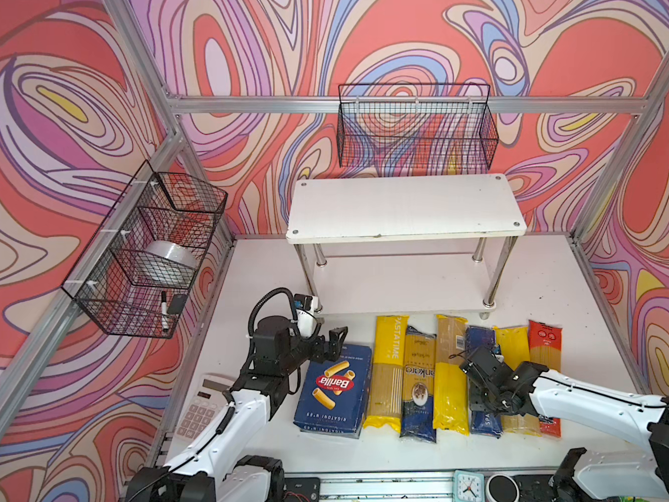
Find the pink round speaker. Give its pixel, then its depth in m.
(502, 491), 0.710 m
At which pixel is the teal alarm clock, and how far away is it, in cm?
(468, 486), 74.7 cm
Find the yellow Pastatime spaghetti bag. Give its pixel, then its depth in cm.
(387, 378), 89.2 cm
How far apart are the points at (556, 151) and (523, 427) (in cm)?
76.0
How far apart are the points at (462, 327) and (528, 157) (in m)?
0.530
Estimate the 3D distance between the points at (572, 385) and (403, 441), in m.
0.403
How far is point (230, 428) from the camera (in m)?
0.513
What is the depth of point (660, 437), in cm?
43.3
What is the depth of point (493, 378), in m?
0.677
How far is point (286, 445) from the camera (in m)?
0.824
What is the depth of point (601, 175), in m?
1.109
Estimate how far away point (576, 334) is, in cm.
100.1
